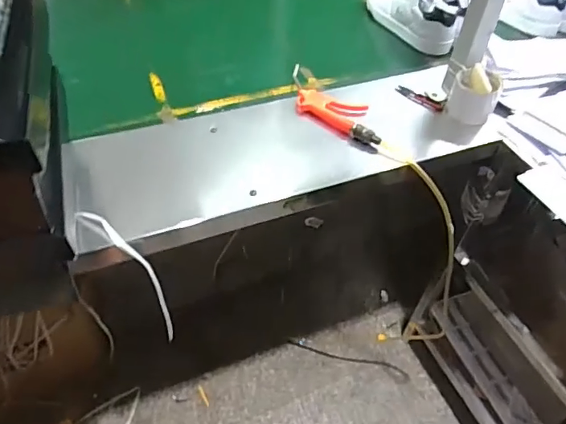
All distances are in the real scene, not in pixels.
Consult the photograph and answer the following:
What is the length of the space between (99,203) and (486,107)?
688 mm

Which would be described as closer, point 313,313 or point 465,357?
point 465,357

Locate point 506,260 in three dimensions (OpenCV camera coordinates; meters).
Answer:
(0.456, 0.099, 0.978)

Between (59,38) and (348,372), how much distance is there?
1.06m

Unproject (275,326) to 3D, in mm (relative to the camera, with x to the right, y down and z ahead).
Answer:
(-22, 333, 1399)

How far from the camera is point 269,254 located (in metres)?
1.53

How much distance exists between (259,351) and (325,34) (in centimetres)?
86.5

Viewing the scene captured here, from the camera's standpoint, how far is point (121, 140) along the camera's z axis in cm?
81.1

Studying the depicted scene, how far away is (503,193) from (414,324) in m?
0.49

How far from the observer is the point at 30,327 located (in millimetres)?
998

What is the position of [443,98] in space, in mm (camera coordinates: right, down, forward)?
(300, -213, 900)

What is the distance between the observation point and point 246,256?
150.0cm

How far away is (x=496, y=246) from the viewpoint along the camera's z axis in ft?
3.26

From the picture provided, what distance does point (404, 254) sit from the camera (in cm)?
169.5

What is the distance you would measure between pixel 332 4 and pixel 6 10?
90.1 cm

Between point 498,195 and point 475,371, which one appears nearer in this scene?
point 498,195

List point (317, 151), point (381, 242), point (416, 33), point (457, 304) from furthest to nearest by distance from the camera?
point (381, 242) > point (457, 304) > point (416, 33) > point (317, 151)

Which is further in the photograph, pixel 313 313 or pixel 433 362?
pixel 313 313

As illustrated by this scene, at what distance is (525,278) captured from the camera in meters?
0.96

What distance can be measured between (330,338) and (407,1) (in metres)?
0.88

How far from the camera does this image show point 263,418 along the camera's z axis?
3.917 feet

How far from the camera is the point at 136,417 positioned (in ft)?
3.86

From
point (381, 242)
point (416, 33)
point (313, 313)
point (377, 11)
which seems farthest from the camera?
point (381, 242)
